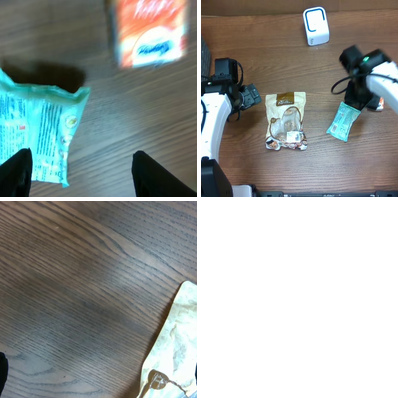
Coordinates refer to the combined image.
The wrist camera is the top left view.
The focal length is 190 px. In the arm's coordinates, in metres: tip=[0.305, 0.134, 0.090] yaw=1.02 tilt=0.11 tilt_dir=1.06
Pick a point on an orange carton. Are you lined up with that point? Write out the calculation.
Orange carton: at (148, 21)
Spot straight below the gripper: (74, 96)
Error right in the picture: about 0.055 m
Error up in the picture: about 0.058 m
Picture right, in the arm's axes = (cos(yaw), sin(yaw)) = (cos(1.02), sin(1.02)) = (0.523, 0.852)
Picture up, in the arm's axes = (-sin(yaw), cos(yaw)) = (-0.852, 0.523)
Move = error right * picture right + error up * picture up = 0.055 * (0.523, 0.852) + 0.058 * (-0.852, 0.523) = (-0.021, 0.077) m
New position = tip + move = (0.305, 0.134) + (-0.021, 0.077) = (0.284, 0.211) m
Distance to move = sqrt((-0.021)^2 + 0.077^2) = 0.080 m
Lined up (within 0.02 m)? 0.080 >= 0.02, so no
